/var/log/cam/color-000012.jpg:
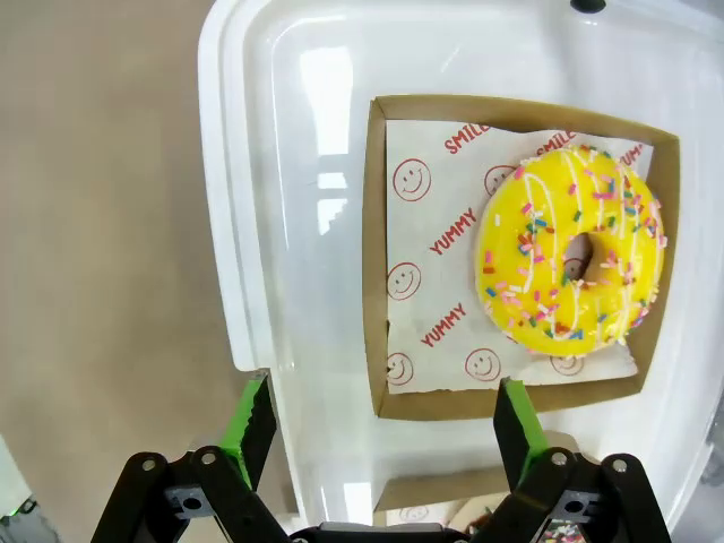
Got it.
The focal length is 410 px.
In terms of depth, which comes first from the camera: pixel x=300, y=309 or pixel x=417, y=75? pixel x=417, y=75
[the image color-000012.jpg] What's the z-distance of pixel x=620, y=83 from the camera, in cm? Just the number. 16.0
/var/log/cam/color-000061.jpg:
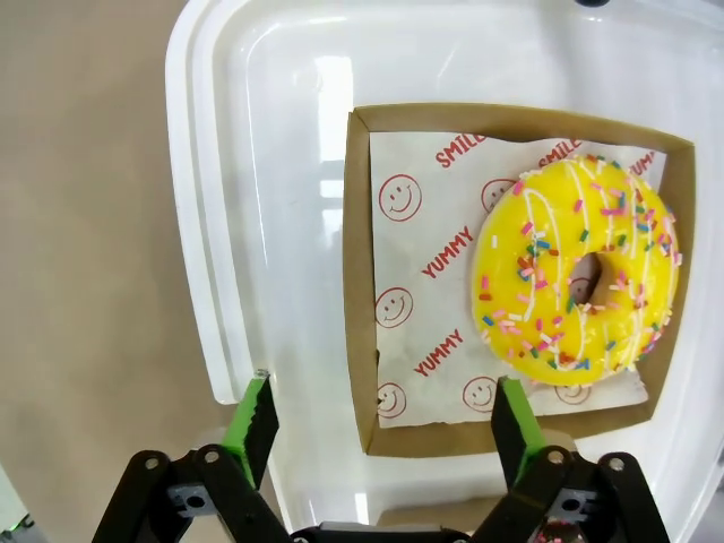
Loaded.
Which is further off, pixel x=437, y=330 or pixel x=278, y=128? pixel x=437, y=330
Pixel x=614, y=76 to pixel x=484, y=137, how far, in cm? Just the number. 7.6
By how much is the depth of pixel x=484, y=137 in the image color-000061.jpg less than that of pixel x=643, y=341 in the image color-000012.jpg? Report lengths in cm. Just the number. 2.2
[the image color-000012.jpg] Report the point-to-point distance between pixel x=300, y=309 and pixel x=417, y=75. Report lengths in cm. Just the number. 11.9
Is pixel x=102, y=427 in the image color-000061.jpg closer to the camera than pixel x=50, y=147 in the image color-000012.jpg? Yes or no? No
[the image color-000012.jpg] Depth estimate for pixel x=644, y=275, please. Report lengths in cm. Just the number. 15.1
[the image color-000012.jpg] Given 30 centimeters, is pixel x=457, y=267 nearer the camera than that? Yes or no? Yes
